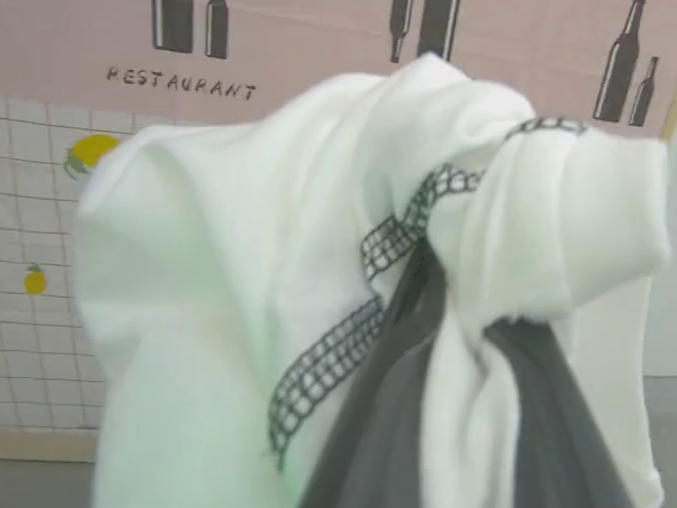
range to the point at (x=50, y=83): 672 millimetres
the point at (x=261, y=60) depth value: 655 millimetres
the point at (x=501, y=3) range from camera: 612 millimetres
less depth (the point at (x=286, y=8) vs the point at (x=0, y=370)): the point at (x=286, y=8)
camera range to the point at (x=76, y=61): 660 millimetres
